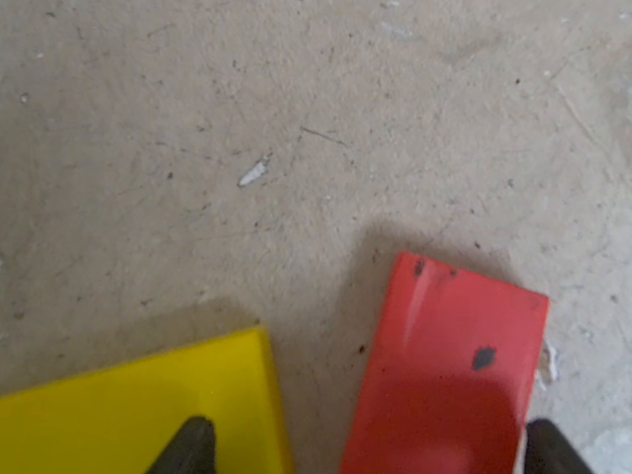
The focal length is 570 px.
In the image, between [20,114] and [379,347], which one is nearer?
[379,347]

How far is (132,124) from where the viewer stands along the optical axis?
0.420 ft

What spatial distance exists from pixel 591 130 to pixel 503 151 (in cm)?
2.1

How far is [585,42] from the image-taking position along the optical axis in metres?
0.121

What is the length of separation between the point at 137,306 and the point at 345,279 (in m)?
0.043

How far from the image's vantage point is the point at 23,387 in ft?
0.418

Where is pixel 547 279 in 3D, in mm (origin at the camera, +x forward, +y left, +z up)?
(120, -50, -8)

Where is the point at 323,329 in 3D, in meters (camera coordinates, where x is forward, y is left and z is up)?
(0.123, -0.002, -0.017)

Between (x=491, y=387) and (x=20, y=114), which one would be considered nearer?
(x=491, y=387)

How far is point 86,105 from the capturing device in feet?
0.424

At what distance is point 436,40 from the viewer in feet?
0.406

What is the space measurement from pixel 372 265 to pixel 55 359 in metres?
0.067

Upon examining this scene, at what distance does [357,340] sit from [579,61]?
0.252 feet

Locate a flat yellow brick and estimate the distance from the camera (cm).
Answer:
(99, 467), 11.1 cm

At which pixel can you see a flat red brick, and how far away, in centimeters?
[427, 449], 10.8 centimeters

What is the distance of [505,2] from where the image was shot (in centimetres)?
12.3

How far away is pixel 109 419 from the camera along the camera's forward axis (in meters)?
0.112

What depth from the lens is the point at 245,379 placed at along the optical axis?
0.364 feet
